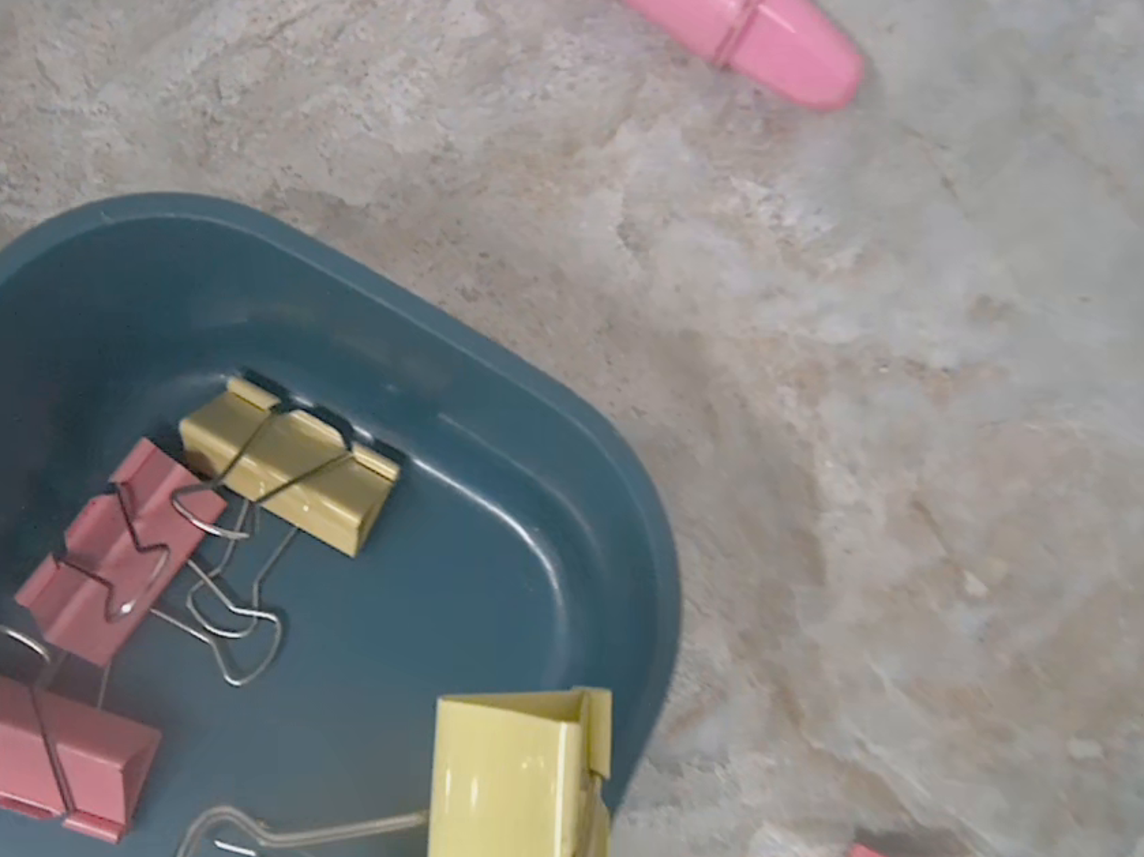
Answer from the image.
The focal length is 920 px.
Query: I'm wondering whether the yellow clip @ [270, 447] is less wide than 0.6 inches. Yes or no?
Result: no
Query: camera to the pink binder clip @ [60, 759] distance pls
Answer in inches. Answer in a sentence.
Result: Measured from the camera, the pink binder clip @ [60, 759] is 8.6 inches away.
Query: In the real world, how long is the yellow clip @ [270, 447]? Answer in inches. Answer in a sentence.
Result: Measured end to end, the yellow clip @ [270, 447] is approximately 2.0 inches.
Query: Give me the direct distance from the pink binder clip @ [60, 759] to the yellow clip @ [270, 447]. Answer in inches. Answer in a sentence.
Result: The distance from the pink binder clip @ [60, 759] to the yellow clip @ [270, 447] is 3.4 inches.
